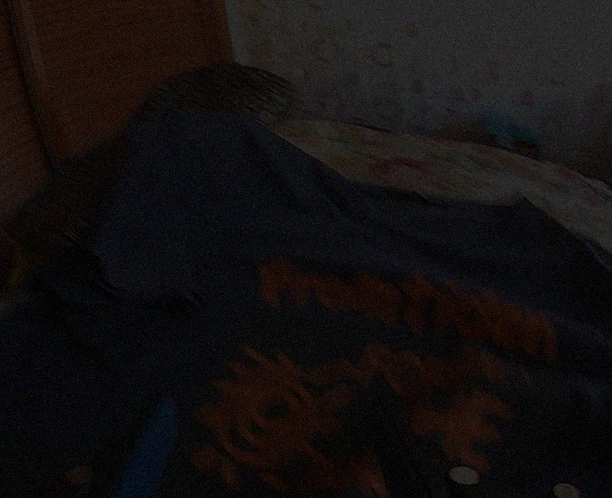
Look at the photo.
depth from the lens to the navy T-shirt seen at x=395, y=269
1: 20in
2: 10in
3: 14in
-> 2
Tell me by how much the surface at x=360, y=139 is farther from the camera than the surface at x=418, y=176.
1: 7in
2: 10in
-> 2
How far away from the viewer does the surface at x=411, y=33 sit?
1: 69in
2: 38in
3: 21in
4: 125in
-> 1
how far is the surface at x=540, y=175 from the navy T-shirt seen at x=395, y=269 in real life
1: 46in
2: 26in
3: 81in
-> 1
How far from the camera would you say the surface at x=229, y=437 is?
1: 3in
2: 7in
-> 2
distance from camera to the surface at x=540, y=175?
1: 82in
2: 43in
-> 2
